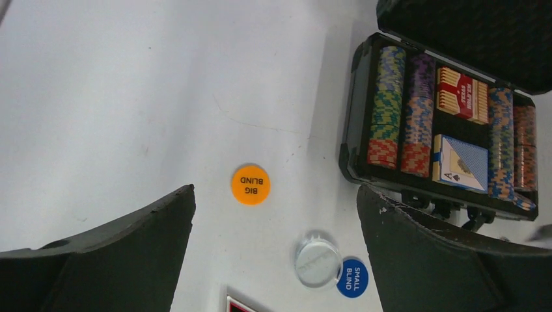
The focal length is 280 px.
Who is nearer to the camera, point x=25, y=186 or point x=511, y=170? Point x=25, y=186 is in front.
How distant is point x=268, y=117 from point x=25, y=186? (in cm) About 27.0 cm, straight-line.
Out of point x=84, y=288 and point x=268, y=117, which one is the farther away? Farther: point x=268, y=117
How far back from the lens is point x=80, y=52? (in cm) 31.2 cm from the camera.
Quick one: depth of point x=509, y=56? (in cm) 42.6 cm, roughly.
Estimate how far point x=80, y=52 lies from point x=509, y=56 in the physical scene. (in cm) ~59.0 cm
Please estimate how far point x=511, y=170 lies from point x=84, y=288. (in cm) Around 50.9 cm, point to point.
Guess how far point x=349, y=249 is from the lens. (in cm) 37.8 cm or so.
